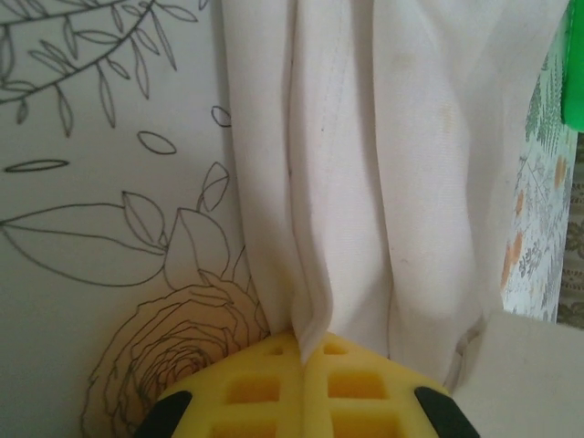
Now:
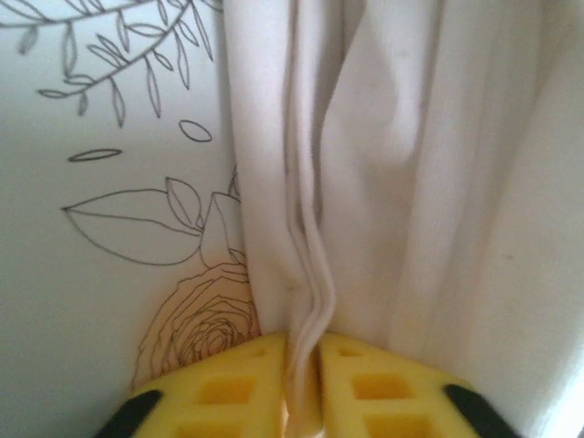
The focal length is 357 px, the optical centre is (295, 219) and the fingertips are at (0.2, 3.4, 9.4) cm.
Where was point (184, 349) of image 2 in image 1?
[146, 380]
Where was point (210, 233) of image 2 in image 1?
[176, 252]
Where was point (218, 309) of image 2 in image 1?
[187, 336]
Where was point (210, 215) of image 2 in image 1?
[175, 233]
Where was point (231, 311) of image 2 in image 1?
[202, 338]
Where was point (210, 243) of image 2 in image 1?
[176, 262]
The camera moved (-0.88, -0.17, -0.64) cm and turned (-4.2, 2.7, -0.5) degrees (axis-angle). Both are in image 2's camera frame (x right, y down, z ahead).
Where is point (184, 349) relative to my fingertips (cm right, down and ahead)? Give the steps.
Same point in image 1: (146, 380)
Lens distortion: small
With the camera's turn undone = (146, 380) rotated by (4.2, -2.7, 0.5) degrees = (129, 351)
Shift in x = 129 − 184 = -55 px
Pixels from centre = 129 − 295 = -166 px
Depth = (focal length × move right − pixels from centre × move ahead) / shift = (357 × (-0.88) − (-166) × (-0.64)) / (-55) = (-314.16 − 106.24) / (-55) = -420.4 / (-55) = 7.6 cm
Right of the camera = (x − centre x) × depth / focal length = (184 − 295) × 7.6 / 357 = -2.4 cm
Down from the camera = (y − centre y) × depth / focal length = (349 − 219) × 7.6 / 357 = 2.8 cm
Offset = (right, down, depth) − fingertips = (-2.4, 2.8, 7.6) − (0.2, 3.4, 9.4) = (-2.6, -0.6, -1.8) cm
Would the fingertips close on that exact spot? maybe
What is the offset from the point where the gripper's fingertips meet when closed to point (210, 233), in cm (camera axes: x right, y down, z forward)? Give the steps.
Same point in image 1: (176, 252)
Lens distortion: small
With the camera's turn undone = (176, 252) rotated by (4.2, -2.7, 0.5) degrees = (157, 225)
Shift in x = 157 − 210 = -53 px
Pixels from centre = 157 − 295 = -138 px
Depth = (focal length × move right − pixels from centre × move ahead) / shift = (357 × (-0.88) − (-138) × (-0.64)) / (-53) = (-314.16 − 88.32) / (-53) = -402.48 / (-53) = 7.6 cm
Right of the camera = (x − centre x) × depth / focal length = (210 − 295) × 7.6 / 357 = -1.8 cm
Down from the camera = (y − centre y) × depth / focal length = (233 − 219) × 7.6 / 357 = 0.3 cm
Offset = (right, down, depth) − fingertips = (-1.8, 0.3, 7.6) − (0.2, 3.4, 9.4) = (-2.0, -3.1, -1.8) cm
Would the fingertips close on that exact spot? no
